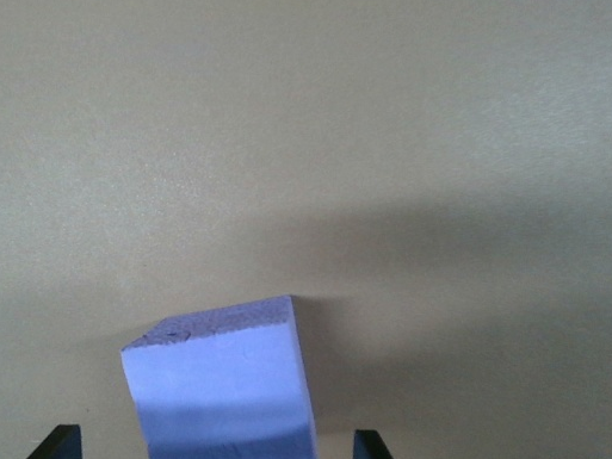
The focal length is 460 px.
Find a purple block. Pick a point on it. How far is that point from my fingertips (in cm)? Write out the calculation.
Where the fingertips would meet: at (218, 452), depth: about 16.4 cm
Purple block: at (215, 377), depth: about 16.2 cm
Forward = object depth - fingertip depth = 16.2 - 16.4 = -0.2 cm
Right of the fingertips: about -0.1 cm
Down from the fingertips: about -2.8 cm
Distance = sqrt(forward^2 + right^2 + down^2) = sqrt((-0.2)^2 + (-0.1)^2 + (-2.8)^2) = 2.8 cm
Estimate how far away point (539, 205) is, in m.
0.198
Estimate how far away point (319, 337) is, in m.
0.215
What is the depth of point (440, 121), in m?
0.197
